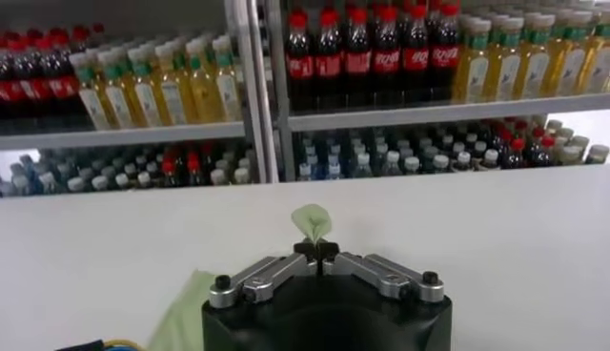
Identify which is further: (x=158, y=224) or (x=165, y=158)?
(x=165, y=158)

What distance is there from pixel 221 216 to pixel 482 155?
826 mm

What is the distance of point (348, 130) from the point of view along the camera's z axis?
1060 millimetres

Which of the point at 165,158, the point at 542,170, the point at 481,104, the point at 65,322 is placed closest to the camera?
the point at 65,322

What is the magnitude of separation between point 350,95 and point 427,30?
0.765ft

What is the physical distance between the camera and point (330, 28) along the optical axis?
0.748m

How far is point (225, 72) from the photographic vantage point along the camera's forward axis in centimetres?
78.2

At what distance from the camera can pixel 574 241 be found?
0.833 feet

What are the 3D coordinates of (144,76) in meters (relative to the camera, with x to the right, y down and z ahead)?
(-0.415, -0.259, 0.794)

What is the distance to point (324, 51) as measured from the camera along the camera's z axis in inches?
29.89

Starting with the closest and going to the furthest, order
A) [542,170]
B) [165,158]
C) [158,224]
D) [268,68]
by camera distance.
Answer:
1. [158,224]
2. [542,170]
3. [268,68]
4. [165,158]

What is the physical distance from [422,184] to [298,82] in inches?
20.72

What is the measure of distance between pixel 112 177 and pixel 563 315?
3.571 feet

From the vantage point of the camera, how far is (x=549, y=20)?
2.342ft

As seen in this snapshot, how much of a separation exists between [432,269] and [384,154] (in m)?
0.701

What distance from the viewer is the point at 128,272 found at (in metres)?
0.257

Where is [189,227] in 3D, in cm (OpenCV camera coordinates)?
(-11.5, 4.6, 30.5)

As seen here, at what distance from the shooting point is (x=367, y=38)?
750 mm

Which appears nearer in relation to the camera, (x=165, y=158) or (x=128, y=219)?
(x=128, y=219)

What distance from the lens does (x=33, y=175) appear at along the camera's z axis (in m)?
0.983

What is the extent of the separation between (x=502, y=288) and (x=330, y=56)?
0.665 m

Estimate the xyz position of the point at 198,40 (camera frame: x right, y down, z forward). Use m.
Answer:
(-0.276, -0.348, 0.788)

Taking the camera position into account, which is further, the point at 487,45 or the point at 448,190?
the point at 487,45
